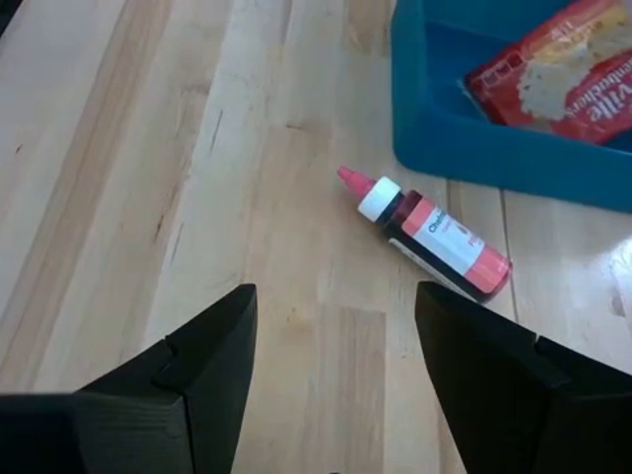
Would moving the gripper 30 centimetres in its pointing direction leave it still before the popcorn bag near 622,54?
no

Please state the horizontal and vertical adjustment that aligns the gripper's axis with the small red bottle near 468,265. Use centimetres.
right by 8.1 centimetres / down by 4.7 centimetres

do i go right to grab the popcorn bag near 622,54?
yes

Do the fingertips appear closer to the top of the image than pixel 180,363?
yes

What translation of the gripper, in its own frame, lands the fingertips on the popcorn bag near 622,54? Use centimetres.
right by 20.7 centimetres / up by 6.9 centimetres / forward by 22.3 centimetres

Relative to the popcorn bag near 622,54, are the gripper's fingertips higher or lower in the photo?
lower

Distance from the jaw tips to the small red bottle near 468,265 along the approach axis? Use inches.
~5.0 inches

